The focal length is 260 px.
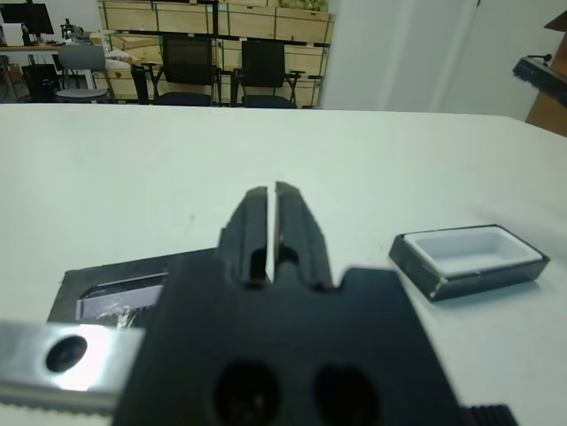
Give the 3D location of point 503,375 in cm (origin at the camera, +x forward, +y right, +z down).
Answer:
(13.4, 12.5, 8.6)

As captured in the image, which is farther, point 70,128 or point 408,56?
point 408,56

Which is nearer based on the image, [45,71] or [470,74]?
[470,74]

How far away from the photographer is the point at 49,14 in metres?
2.659

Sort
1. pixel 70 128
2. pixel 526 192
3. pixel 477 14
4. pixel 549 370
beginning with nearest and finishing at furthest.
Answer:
pixel 549 370, pixel 526 192, pixel 70 128, pixel 477 14

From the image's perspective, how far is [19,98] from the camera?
283.8 centimetres

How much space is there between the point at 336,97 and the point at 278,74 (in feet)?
2.073

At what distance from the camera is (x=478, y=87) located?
208.0 cm

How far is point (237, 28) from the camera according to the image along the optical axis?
7.623ft

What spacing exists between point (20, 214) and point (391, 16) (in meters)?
2.799

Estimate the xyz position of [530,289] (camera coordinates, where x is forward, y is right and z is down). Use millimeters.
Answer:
(188, 194, 56)

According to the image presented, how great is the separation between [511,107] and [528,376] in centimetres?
250.2

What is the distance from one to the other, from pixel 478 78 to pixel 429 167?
8.112 feet

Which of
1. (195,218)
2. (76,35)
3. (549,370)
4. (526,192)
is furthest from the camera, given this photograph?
(76,35)

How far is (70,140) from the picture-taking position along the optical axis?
37.5 centimetres

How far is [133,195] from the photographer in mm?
261

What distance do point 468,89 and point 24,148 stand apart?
2.881m

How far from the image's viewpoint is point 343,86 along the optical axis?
244.3 centimetres

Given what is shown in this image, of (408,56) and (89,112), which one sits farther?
(408,56)

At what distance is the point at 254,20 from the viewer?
7.497 ft

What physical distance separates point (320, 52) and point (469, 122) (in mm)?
2160

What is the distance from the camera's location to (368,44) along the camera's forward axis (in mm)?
2254

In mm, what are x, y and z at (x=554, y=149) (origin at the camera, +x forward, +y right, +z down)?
(514, 586, -132)
